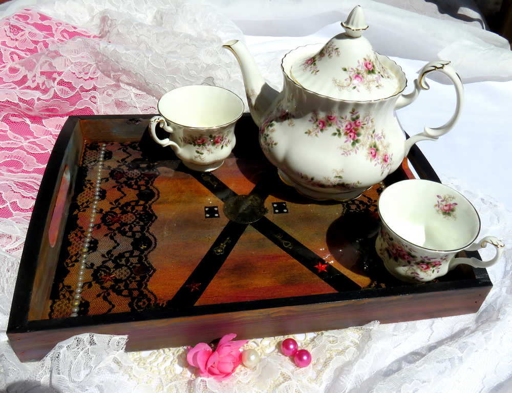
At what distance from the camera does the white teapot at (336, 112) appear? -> 61.5 centimeters.
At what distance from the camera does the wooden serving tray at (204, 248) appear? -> 64.5 centimeters.
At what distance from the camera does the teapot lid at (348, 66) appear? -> 61.2 centimeters.
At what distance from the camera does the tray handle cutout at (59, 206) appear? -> 65.2 centimeters.
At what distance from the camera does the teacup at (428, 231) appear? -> 64.9 centimeters.
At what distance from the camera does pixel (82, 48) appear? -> 82.7 centimeters.
